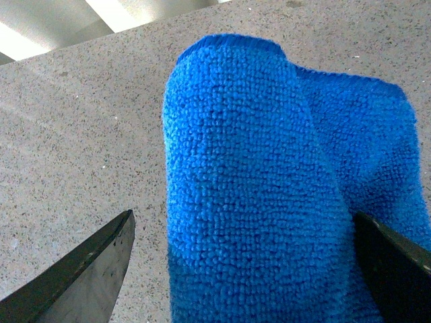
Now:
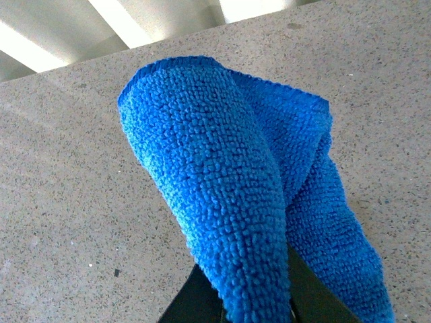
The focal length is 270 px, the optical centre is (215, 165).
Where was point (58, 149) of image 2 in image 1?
[39, 143]
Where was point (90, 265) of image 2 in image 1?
hidden
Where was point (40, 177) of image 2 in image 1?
[19, 174]
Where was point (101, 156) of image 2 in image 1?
[84, 150]
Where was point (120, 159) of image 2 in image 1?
[104, 153]
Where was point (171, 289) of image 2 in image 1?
[160, 295]
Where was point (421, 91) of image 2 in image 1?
out of view
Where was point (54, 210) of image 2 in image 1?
[35, 210]
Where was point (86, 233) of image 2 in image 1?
[69, 234]
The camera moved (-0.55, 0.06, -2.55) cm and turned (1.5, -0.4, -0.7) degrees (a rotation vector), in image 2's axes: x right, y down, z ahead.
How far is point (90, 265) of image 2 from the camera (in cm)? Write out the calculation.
In image 1: hidden, so can't triangulate
Depth ≈ 28.7 cm
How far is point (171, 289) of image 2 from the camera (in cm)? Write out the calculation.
In image 1: (160, 295)
Lens distortion: small
With the camera's turn undone = (160, 295) rotated by (-1.5, 0.4, 0.7) degrees = (160, 303)
Parallax in y = 303 − 289 = 14 px
Pixels from centre = 303 − 165 = 138 px
Depth = (focal length × move down − pixels from centre × move ahead) / parallax = (270 × 0.06 − 138 × (-2.55)) / 14 = (16.2 − (-351.9)) / 14 = 368.1 / 14 = 26.3 cm
